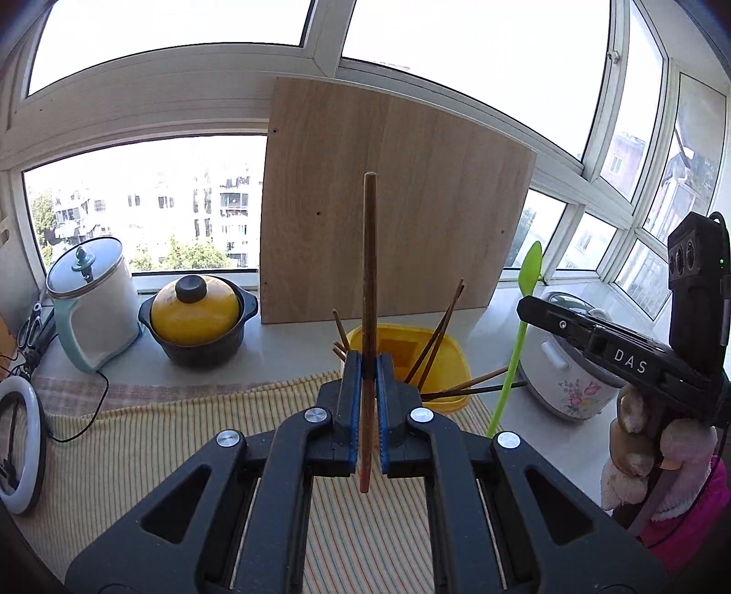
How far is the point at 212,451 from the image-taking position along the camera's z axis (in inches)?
2.34

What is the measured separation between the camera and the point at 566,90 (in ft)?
1.573

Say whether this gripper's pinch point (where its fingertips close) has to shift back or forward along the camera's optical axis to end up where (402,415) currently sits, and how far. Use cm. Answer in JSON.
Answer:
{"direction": "back", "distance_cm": 5.0}

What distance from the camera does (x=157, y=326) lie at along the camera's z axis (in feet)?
1.021

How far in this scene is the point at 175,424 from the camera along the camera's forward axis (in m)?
0.278

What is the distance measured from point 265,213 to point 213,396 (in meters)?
0.265

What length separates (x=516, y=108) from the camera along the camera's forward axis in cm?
48.9

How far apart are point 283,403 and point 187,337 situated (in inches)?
6.27

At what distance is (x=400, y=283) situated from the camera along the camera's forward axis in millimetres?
533

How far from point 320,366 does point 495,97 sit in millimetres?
650

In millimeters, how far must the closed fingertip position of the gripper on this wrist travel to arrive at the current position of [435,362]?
243

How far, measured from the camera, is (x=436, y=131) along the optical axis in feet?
1.285

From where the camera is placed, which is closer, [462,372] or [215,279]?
[462,372]

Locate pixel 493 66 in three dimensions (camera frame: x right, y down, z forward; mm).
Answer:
(273, -482, 412)

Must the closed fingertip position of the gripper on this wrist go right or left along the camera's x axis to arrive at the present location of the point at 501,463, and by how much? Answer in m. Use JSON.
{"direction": "right", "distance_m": 0.036}

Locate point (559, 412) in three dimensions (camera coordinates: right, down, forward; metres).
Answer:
(0.355, 0.221, 0.391)

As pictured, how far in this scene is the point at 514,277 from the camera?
813mm

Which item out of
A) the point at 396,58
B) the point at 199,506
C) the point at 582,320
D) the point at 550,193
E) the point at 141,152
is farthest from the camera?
the point at 550,193

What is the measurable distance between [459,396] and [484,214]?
38.5 cm

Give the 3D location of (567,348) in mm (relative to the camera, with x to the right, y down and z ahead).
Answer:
(326, 93, 365)

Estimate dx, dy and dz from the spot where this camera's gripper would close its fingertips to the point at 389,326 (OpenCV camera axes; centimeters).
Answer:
(2.8, 0.6, 19.9)

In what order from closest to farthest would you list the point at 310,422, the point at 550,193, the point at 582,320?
1. the point at 310,422
2. the point at 582,320
3. the point at 550,193

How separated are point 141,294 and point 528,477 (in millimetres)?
621

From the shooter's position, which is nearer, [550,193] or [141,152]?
[141,152]

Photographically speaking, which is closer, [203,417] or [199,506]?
[199,506]

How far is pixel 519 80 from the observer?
17.47 inches

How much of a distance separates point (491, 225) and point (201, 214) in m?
0.573
